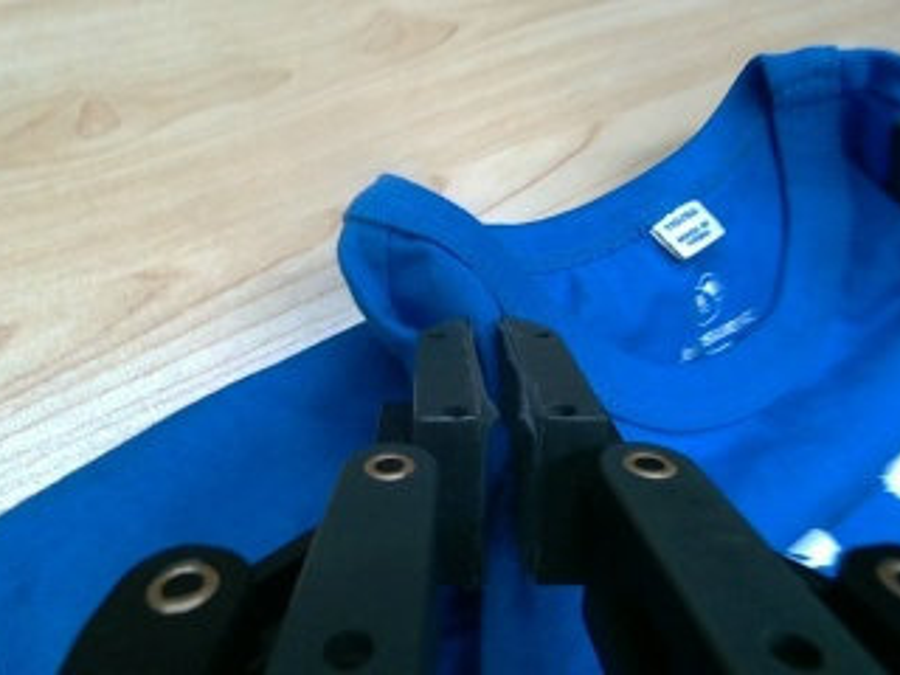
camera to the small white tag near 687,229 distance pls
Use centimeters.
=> 15.9
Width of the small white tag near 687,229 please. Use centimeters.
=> 1.2
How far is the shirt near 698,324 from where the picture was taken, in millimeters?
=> 156
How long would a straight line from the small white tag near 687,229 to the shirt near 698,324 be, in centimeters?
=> 2.5
